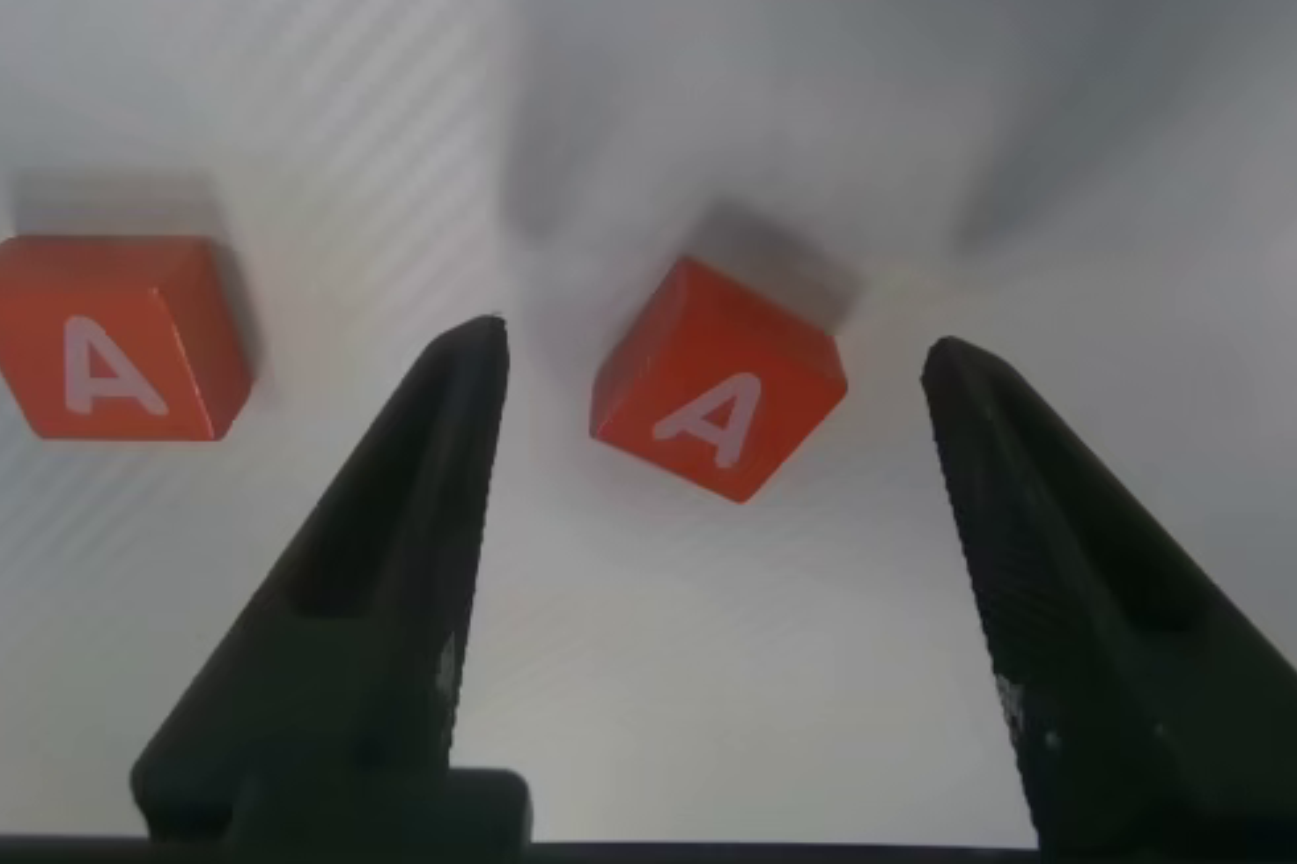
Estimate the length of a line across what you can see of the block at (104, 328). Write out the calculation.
Actual size ≈ 3.1 cm
Endpoints: (104, 239), (104, 437)
Size in pixels = 437 - 239 = 198 px
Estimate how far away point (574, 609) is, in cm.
18.0
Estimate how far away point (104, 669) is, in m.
0.192
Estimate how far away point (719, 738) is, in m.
0.210
